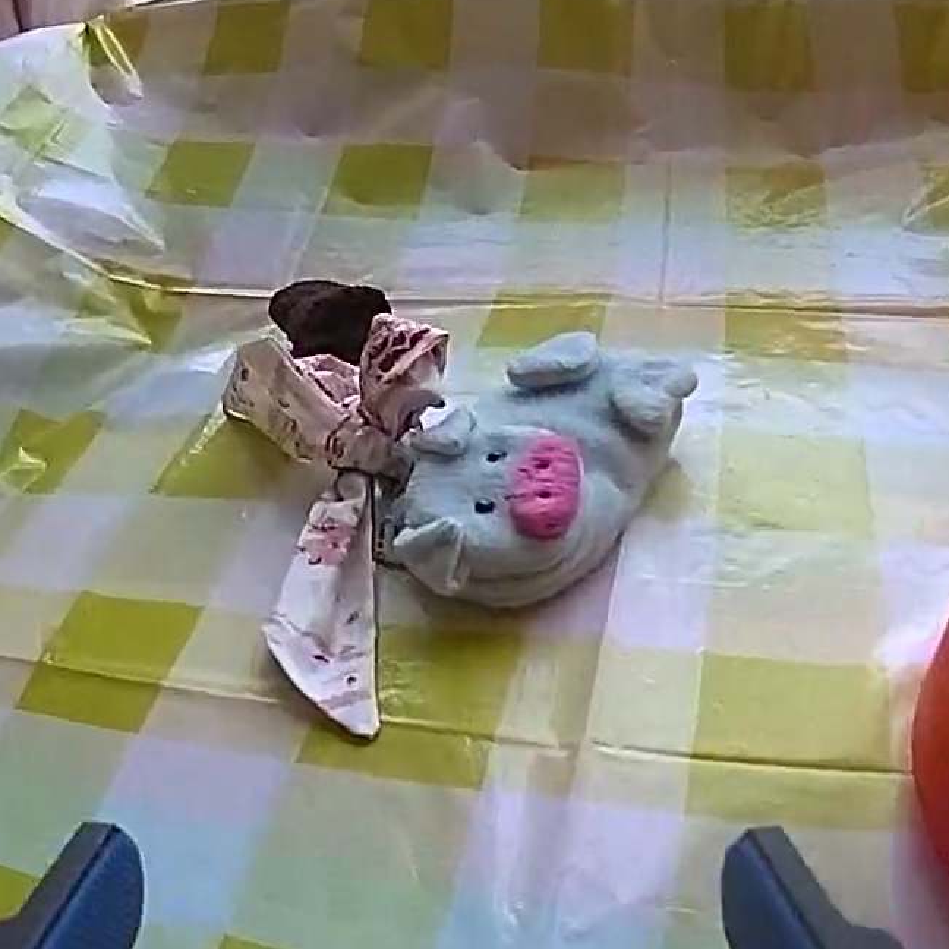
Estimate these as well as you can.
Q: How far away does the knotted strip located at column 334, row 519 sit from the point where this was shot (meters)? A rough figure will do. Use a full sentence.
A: Seen from the camera, the knotted strip located at column 334, row 519 lies at a depth of 0.31 meters.
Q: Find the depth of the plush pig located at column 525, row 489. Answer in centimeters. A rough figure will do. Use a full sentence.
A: The plush pig located at column 525, row 489 appears at a camera distance of 27 centimeters.
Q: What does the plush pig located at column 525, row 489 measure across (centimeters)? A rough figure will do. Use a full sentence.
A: The plush pig located at column 525, row 489 is approximately 8 centimeters in width.
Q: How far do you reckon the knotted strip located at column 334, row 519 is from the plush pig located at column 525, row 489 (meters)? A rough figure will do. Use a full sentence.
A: Measured in 3D, the distance from the knotted strip located at column 334, row 519 to the plush pig located at column 525, row 489 is 0.07 meters.
